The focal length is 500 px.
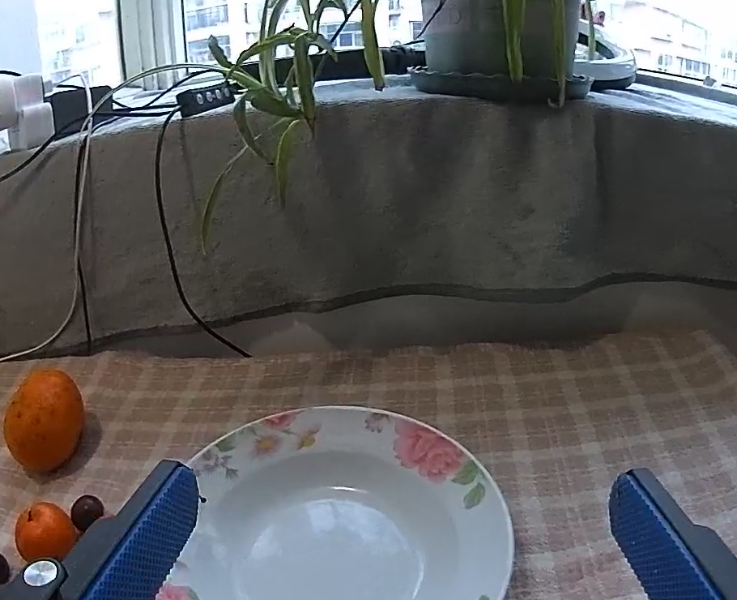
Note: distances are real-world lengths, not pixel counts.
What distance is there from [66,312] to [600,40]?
2.227ft

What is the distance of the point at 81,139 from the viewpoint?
0.345 meters

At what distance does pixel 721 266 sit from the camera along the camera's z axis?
370 millimetres

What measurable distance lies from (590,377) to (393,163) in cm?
21.7

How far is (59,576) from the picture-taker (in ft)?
0.202

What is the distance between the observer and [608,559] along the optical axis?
211 mm

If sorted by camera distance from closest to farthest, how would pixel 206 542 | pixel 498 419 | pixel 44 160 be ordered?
pixel 206 542, pixel 498 419, pixel 44 160

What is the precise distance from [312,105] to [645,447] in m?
0.288

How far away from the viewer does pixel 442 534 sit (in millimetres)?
227

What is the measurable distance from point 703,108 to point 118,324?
1.943 feet

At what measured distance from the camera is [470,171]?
1.135 feet

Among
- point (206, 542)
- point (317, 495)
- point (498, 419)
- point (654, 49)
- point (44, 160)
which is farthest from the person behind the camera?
point (654, 49)

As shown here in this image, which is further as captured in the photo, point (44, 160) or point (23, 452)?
point (44, 160)

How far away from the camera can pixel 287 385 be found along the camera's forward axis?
367mm

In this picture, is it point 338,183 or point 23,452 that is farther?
point 338,183

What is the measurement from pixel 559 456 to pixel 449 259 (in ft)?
0.552

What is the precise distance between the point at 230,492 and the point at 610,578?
0.683 feet

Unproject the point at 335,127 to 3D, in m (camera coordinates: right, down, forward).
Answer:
(-0.024, -0.123, 0.341)

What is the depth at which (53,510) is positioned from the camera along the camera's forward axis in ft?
0.747

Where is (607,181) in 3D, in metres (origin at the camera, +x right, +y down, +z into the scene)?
(0.180, -0.093, 0.342)

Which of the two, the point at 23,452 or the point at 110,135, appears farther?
the point at 110,135

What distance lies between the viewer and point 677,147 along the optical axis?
1.071ft

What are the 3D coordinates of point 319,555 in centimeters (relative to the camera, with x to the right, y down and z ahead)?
(-2.7, 13.0, 23.1)
